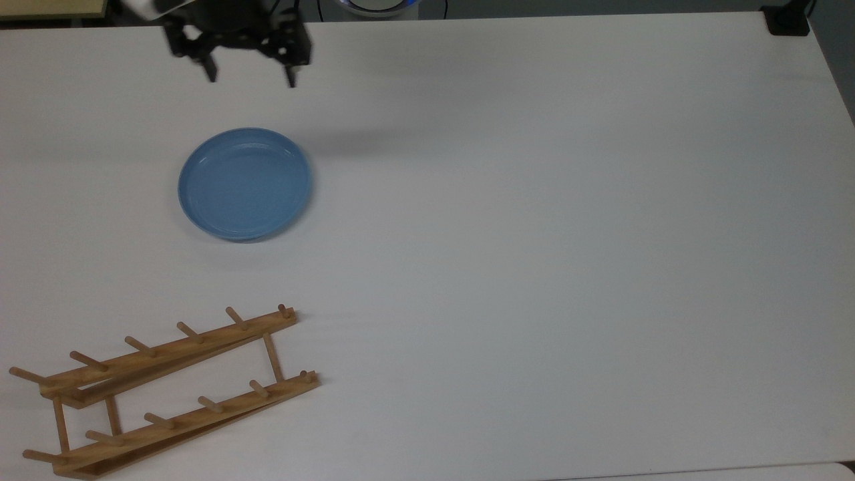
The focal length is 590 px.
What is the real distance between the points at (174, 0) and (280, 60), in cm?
15.4
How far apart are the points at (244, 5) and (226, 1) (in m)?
0.02
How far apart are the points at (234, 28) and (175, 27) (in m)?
0.08
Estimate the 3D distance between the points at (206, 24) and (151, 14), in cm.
7.1
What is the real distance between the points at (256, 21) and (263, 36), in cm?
2.1
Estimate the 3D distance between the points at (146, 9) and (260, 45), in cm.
14.1
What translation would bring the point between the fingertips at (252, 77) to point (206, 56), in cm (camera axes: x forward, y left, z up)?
-5.0, 3.7, 0.9
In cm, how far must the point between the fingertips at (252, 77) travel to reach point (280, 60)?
6.7
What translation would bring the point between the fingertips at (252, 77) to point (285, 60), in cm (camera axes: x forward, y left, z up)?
-5.0, -5.1, 0.5
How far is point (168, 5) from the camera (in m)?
0.52
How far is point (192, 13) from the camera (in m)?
0.57
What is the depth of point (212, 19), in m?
0.57
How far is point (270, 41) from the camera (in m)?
0.66
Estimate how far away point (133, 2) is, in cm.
50.4
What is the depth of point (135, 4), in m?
0.50
